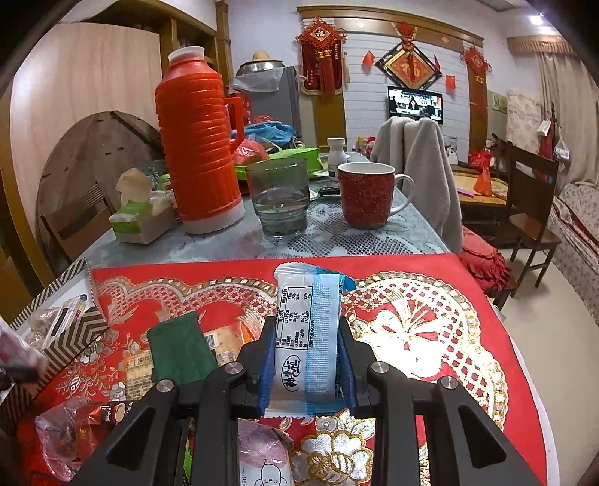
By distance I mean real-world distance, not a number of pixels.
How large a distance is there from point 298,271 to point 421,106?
123.35 inches

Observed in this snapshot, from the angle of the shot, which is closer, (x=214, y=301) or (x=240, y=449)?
(x=240, y=449)

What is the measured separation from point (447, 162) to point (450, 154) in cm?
277.4

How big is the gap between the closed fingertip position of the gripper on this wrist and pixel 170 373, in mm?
100

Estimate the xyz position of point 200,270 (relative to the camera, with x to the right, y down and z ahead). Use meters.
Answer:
(-0.135, 0.006, 0.288)

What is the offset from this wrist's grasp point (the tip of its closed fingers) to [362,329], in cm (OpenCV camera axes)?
(5.1, 1.8, 5.9)

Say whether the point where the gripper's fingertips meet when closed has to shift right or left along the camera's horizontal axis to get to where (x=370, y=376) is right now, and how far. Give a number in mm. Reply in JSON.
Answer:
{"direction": "right", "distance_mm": 23}

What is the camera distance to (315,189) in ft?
1.627

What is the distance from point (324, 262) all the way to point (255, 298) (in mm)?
92

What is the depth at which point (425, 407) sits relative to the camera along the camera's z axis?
0.200 feet

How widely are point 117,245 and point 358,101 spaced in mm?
2847

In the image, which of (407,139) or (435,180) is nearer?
(435,180)

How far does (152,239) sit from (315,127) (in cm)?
261.0

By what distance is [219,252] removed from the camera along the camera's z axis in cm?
33.2

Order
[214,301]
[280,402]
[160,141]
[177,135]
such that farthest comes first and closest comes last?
[160,141] > [177,135] > [214,301] > [280,402]

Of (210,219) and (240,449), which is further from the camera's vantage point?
(210,219)

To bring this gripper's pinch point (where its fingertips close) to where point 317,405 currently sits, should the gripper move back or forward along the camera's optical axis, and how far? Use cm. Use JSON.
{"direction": "back", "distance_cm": 3.9}

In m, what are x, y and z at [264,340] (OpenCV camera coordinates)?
(-0.016, 0.032, 0.094)

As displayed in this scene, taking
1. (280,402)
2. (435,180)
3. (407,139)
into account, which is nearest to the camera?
(280,402)

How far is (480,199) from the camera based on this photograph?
1285 millimetres

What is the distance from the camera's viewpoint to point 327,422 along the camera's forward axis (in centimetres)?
12.7

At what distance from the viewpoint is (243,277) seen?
26.7 centimetres

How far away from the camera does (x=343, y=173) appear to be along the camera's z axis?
11.88 inches

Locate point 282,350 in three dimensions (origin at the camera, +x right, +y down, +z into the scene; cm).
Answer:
(-0.8, 3.8, 9.8)

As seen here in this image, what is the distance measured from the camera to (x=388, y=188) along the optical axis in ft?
0.976

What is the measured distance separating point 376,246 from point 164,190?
0.427m

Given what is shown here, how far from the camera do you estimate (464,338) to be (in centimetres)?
15.9
